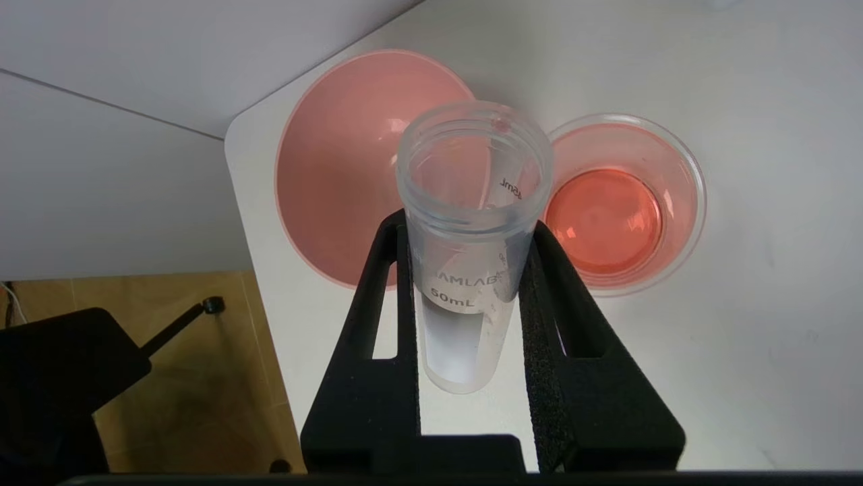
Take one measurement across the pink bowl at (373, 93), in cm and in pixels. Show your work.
Real span ≈ 14.4 cm
Edge pixels: (294, 246), (415, 53)
Span in the image = √((415 - 294)² + (246 - 53)²) = 228 px
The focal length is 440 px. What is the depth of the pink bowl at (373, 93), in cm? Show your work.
Depth = focal length × real span / span in the image = 440 × 14.4 / 228 = 27.8 cm
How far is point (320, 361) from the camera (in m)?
0.367
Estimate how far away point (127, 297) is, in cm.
163.2
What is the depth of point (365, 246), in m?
0.322
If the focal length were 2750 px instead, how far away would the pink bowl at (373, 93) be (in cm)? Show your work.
Depth = focal length × real span / span in the image = 2750 × 14.4 / 228 = 173.7 cm
